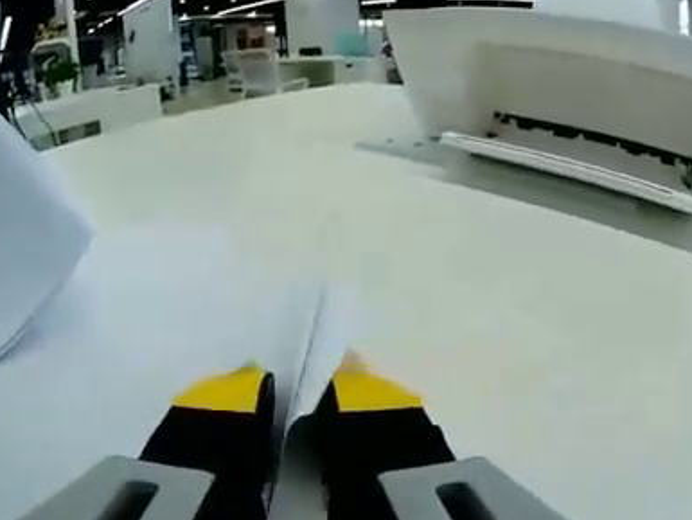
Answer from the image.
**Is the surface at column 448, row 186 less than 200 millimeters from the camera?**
No.

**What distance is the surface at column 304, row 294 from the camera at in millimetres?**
178

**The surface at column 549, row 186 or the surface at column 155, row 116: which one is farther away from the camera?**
surface at column 155, row 116

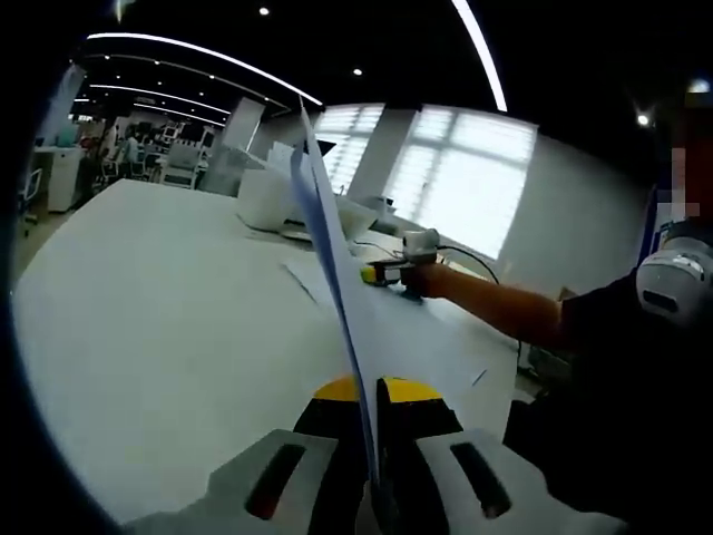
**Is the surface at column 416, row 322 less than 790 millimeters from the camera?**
Yes.

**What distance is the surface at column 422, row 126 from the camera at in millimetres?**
2817

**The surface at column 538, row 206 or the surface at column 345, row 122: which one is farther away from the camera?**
surface at column 345, row 122

